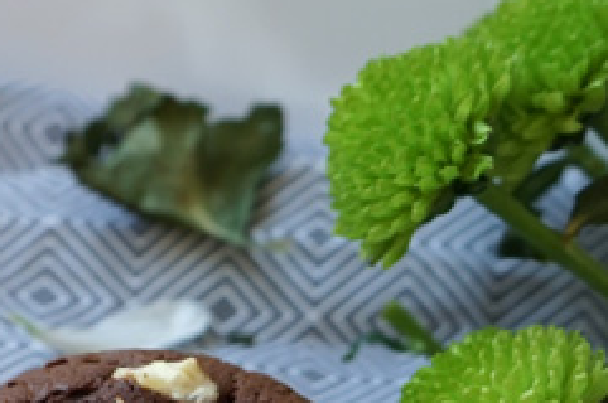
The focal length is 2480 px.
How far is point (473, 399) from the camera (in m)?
0.363
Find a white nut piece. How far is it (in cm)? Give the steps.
Location: (172, 381)
Edge pixels: (117, 368), (218, 391)
Apparent span = √((218 - 117)² + (391 - 368)²) = 104 px
True span ≈ 1.6 cm
Depth = focal length · true span / apparent span = 2480 · 1.6 / 104 = 38.2 cm
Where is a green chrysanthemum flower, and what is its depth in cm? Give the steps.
Location: (409, 142)
Edge pixels: (351, 238), (470, 41)
Apparent span = √((470 - 351)² + (238 - 41)²) = 230 px
True span ≈ 3.4 cm
Depth = focal length · true span / apparent span = 2480 · 3.4 / 230 = 36.7 cm
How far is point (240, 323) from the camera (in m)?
0.458
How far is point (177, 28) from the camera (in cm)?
49.7
